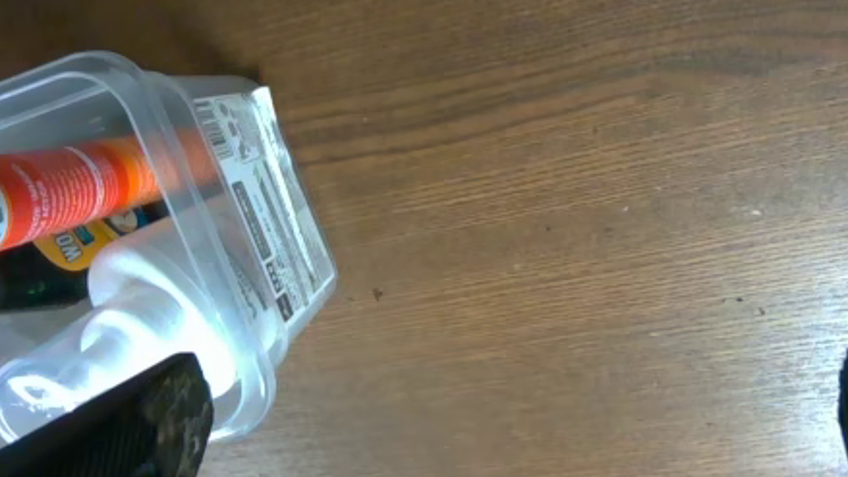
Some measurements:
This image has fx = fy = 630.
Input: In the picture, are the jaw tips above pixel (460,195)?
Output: no
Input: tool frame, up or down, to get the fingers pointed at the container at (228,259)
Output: down
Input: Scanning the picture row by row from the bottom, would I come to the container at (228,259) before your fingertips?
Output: no
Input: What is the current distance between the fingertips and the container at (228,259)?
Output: around 6.0 in
